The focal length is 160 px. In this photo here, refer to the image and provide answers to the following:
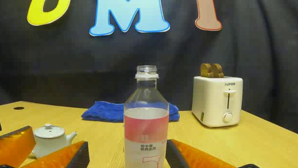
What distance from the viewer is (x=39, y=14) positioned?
611 millimetres

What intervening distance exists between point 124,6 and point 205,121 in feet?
2.11

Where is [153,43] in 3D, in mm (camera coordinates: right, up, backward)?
(25, 203, -652)

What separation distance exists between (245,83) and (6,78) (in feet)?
4.52

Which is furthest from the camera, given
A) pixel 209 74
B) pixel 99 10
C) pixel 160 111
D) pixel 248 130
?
pixel 99 10

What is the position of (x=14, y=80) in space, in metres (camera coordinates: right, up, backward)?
(-0.800, 0.013, -0.661)

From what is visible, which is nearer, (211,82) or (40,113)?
(211,82)

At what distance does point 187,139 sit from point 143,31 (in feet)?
1.72

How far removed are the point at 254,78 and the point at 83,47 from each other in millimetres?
869

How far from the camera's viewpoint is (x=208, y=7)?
638mm

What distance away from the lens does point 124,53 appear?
656mm

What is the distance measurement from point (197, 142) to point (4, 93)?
1113mm

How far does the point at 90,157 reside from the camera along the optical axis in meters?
0.27

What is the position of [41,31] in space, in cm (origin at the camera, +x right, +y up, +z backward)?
(-57.1, 32.5, -63.8)

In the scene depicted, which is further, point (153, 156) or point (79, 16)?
point (79, 16)

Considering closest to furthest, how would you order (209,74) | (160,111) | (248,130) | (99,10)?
1. (160,111)
2. (248,130)
3. (209,74)
4. (99,10)

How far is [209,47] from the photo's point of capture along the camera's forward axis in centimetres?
65.5

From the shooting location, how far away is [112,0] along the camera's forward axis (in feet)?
2.07

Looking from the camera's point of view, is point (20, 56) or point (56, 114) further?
point (20, 56)

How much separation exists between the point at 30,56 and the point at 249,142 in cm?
103.1

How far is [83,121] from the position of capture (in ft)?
1.62

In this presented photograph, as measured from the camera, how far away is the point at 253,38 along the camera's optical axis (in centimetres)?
64.6

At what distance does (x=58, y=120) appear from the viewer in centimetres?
47.7
